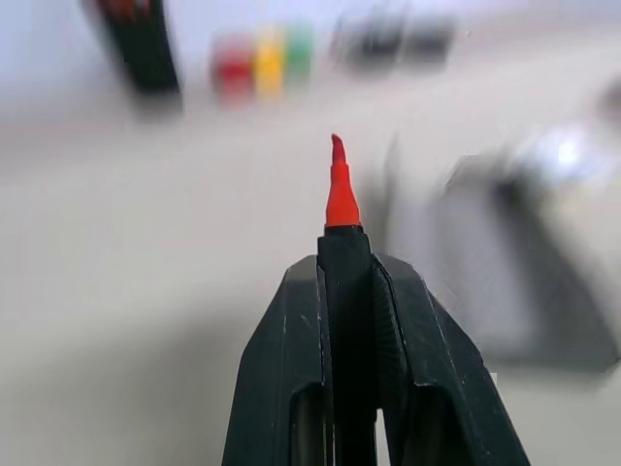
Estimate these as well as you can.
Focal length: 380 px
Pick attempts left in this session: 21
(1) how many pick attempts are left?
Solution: 21 pick attempts
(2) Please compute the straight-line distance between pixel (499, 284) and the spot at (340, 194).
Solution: 0.191 meters
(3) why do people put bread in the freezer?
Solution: Freezing slows mold and staling, so the bread keeps longer.
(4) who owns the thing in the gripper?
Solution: Can't tell from the photo
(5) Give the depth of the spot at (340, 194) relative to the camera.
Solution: 0.103 meters
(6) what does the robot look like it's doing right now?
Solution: Holding a red-tipped black object upright
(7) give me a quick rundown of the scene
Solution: Dark gripper jaws are holding a slim black object with a pointed red tip above a pale surface. The background is badly out of focus, with red, yellow and green shapes near the top and a grey shape on the right. Another dark object is partly visible at the top left.
